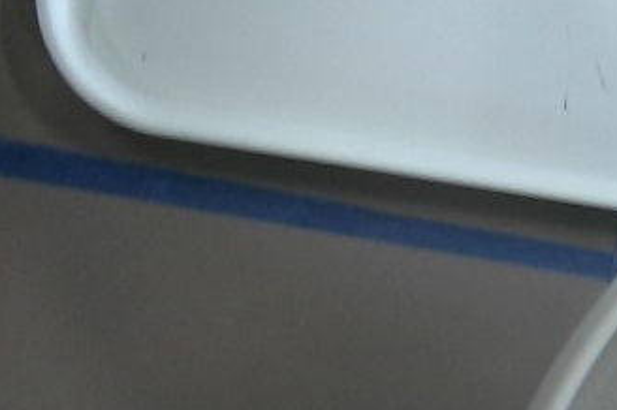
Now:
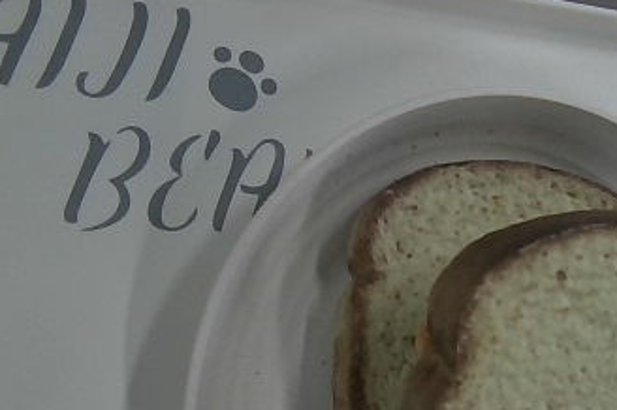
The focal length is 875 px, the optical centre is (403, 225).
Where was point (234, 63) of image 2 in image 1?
out of view
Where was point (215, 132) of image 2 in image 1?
out of view
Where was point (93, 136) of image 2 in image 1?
out of view
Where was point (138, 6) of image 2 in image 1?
out of view
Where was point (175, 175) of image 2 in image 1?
out of view
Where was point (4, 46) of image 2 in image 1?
out of view
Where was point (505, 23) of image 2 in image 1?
out of view
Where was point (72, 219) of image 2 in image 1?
out of view
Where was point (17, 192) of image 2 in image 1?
out of view
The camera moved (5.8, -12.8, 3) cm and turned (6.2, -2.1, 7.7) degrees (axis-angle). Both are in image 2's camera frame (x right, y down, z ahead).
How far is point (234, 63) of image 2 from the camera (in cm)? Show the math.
Same point in image 1: out of view, so can't triangulate
Depth ≈ 26.2 cm
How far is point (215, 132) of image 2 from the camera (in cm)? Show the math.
Same point in image 1: out of view, so can't triangulate
Depth ≈ 25.8 cm
